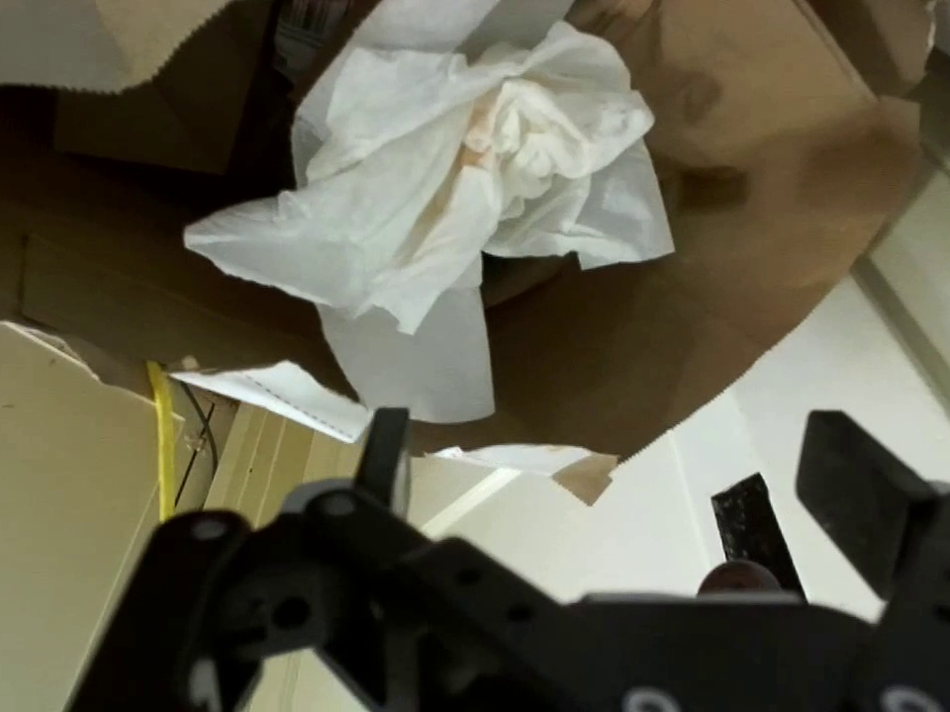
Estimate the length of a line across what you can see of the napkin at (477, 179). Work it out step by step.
Actual size ≈ 14.4 cm
Edges: (330, 348), (602, 38)
Size in the image = √((602 − 330)² + (348 − 38)²) = 412 px
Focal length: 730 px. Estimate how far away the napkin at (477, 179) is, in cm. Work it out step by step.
Depth = focal length × actual size ÷ size in the image = 730 × 14.4 ÷ 412 = 25.5 cm
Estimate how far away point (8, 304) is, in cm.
19.9
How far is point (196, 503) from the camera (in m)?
1.461
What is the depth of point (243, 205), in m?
0.222
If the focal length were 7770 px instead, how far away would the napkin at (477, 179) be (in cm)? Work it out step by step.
Depth = focal length × actual size ÷ size in the image = 7770 × 14.4 ÷ 412 = 271.6 cm
